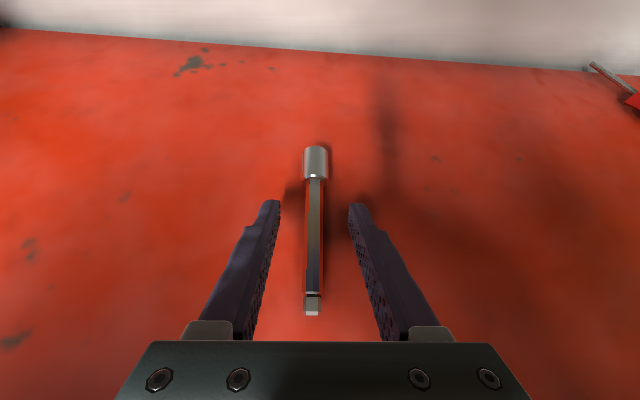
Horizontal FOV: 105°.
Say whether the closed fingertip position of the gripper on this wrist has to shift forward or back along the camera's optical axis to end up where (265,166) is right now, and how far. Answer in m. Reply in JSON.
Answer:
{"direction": "forward", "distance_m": 0.044}

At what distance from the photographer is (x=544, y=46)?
11.70 inches

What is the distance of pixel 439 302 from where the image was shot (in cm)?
17.0

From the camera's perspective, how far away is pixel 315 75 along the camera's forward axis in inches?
10.75

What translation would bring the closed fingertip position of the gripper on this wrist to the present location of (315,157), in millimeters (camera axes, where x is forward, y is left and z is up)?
(27, 0, 42)

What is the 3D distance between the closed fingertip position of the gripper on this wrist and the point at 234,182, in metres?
0.079

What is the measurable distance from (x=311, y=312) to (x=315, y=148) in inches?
4.72

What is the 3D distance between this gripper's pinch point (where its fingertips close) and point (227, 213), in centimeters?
7.1

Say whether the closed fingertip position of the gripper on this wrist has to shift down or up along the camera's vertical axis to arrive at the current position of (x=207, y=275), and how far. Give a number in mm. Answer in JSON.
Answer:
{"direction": "down", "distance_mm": 43}

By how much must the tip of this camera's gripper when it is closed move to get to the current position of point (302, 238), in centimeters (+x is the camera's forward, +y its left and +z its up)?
(1.7, 0.9, -2.0)

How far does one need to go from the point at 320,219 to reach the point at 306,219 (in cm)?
1.0

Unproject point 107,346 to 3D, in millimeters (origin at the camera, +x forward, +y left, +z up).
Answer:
(146, 125, -86)

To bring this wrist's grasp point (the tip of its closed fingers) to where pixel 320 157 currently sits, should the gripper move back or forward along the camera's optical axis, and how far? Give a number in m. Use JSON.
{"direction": "forward", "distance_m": 0.028}

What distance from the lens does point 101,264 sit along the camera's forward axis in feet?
0.546

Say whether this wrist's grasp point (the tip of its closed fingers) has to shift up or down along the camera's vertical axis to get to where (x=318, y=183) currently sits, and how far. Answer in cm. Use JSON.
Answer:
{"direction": "up", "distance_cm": 2.1}

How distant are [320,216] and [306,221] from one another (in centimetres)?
1.1

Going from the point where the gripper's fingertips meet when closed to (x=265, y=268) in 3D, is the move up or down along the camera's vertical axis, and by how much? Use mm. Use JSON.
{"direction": "down", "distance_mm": 21}

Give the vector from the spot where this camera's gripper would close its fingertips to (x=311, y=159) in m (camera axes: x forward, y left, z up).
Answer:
(0.026, 0.003, 0.040)

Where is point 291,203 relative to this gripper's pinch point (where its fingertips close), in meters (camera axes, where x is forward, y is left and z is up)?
(0.030, 0.019, 0.006)

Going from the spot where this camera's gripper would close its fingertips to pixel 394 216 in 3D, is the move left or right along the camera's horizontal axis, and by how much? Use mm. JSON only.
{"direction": "right", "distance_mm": 64}
